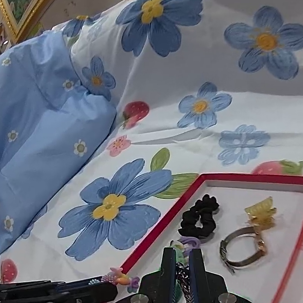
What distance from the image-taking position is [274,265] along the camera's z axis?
21.0cm

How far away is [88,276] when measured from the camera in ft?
1.075

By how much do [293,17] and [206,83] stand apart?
0.273m

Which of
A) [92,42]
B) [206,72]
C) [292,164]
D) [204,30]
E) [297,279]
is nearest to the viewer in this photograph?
[297,279]

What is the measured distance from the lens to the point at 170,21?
20.16 inches

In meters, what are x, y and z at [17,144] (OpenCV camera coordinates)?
(-0.482, -0.046, 0.731)

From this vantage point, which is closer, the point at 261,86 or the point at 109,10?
the point at 261,86

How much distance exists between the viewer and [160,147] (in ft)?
1.891

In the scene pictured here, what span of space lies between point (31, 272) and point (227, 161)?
0.474 m

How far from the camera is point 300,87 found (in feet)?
1.330

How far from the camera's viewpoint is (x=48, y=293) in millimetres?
183

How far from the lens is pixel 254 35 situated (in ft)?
1.382

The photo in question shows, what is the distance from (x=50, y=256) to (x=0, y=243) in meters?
0.245

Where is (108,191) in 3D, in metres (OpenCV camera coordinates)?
(-0.100, 0.092, 0.530)

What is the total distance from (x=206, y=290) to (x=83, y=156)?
26.21 inches

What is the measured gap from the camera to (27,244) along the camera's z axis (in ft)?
1.622

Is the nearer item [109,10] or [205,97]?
[205,97]

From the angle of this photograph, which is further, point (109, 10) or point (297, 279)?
point (109, 10)

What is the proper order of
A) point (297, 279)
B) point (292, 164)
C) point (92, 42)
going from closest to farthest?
point (297, 279)
point (292, 164)
point (92, 42)

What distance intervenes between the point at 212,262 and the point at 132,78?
56.8 cm

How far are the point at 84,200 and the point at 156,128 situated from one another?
0.871 ft

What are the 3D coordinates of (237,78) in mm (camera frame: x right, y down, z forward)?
(190, -174, 492)

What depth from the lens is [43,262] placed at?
1.329ft
